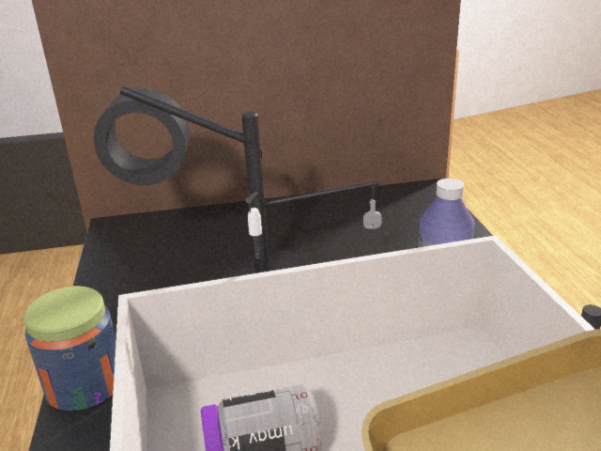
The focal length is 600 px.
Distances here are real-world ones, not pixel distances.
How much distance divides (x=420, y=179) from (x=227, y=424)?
672 mm

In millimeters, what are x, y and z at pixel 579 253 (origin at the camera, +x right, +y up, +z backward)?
(932, -92, -2010)

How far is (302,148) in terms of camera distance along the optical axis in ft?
3.287

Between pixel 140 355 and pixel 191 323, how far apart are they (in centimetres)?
6.2

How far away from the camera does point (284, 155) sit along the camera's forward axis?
1001 millimetres

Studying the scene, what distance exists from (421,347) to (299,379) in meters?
0.145

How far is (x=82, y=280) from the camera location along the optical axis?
0.830 metres

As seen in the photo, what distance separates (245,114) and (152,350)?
0.911ft

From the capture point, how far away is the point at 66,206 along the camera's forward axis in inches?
82.92

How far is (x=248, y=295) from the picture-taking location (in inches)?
24.04

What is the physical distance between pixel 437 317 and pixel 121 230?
52.2cm

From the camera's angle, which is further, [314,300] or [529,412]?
[314,300]

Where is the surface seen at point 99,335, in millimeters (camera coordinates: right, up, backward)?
(-198, -108, -592)

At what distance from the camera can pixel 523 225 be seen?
2.184m

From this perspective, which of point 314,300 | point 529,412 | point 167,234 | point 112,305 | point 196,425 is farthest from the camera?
point 167,234

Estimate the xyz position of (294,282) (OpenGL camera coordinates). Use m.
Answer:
(-0.006, -0.058, -0.616)

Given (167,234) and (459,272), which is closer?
(459,272)

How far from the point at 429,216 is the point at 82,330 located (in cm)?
39.4

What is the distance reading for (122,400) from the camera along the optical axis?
462 millimetres

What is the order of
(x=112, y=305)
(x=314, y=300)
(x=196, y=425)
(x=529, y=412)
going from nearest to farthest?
(x=529, y=412) → (x=196, y=425) → (x=314, y=300) → (x=112, y=305)

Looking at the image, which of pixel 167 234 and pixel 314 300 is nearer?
pixel 314 300

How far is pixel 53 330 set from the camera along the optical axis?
0.566 m

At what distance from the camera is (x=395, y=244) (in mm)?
881
